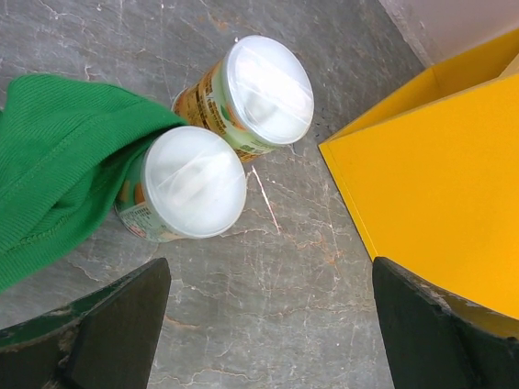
[request] Suppose someone nudged the white lid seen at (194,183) closer to the gripper. In the camera's view, would it shift right or left?
[reply] right
[request] To slide the green cloth seen at (53,156) to the nearest side edge of the photo, which way should it move, left or right?
[reply] left
[request] The green cloth seen at (53,156) lands on which side, left or right, if the image is flipped top-to-bottom?
[reply] left
